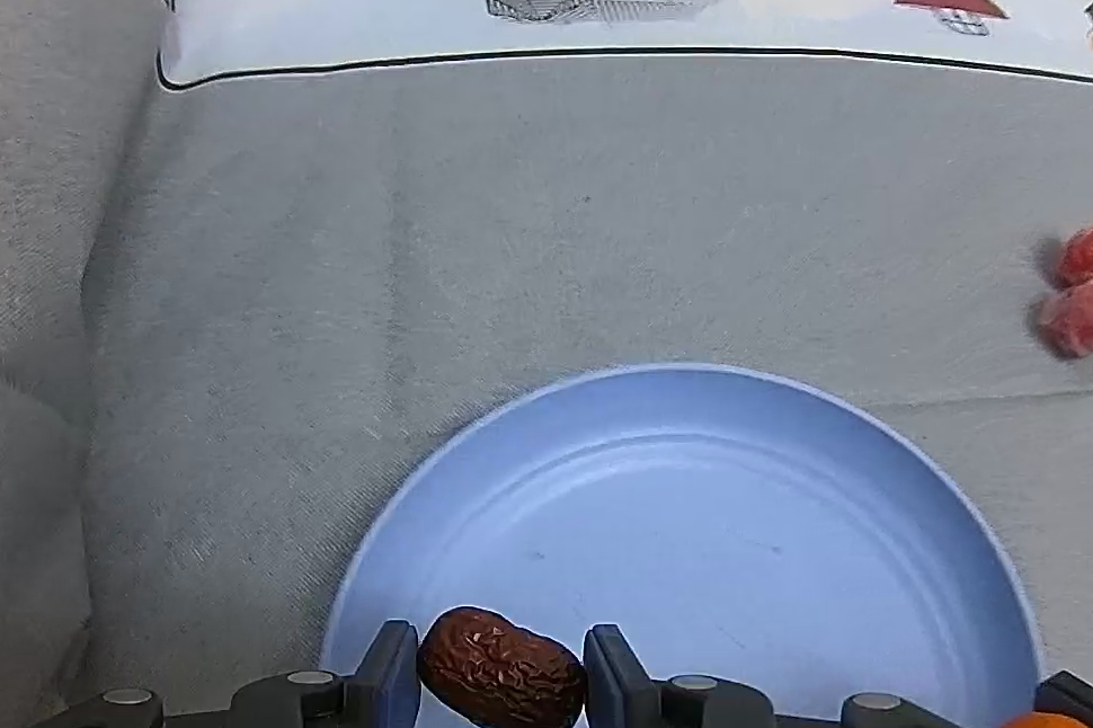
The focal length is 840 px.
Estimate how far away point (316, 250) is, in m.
0.30
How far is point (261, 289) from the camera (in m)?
0.29
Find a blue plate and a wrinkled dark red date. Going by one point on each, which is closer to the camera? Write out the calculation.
Blue plate: at (755, 477), depth ≈ 24.2 cm
Wrinkled dark red date: at (503, 674), depth ≈ 14.0 cm
Depths: 14.0 < 24.2
Closer: wrinkled dark red date
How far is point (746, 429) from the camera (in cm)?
24.3
